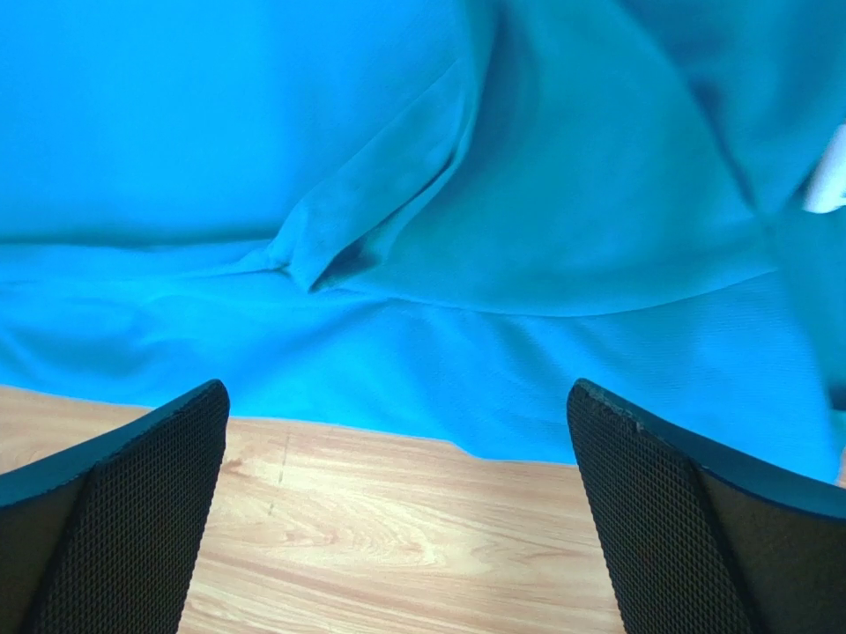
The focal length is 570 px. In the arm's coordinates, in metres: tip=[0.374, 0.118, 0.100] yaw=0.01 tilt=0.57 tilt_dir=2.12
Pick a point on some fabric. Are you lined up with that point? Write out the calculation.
Fabric: pixel (345, 203)
Going straight down, the gripper lands at: (472, 276)
Error right in the image: about -0.050 m
Error up in the image: about 0.026 m
Image right, in the arm's axes = (cos(yaw), sin(yaw)) = (cos(0.01), sin(0.01)) = (1.000, 0.010)
Image up, in the arm's axes = (-sin(yaw), cos(yaw)) = (-0.010, 1.000)
Move = error right * image right + error up * image up = -0.050 * (1.000, 0.010) + 0.026 * (-0.010, 1.000) = (-0.050, 0.025) m
New position = tip + move = (0.374, 0.118) + (-0.050, 0.025) = (0.324, 0.143) m
Distance to move = sqrt((-0.050)^2 + 0.025^2) = 0.056 m
Lined up (within 0.02 m)? 0.056 >= 0.02, so no
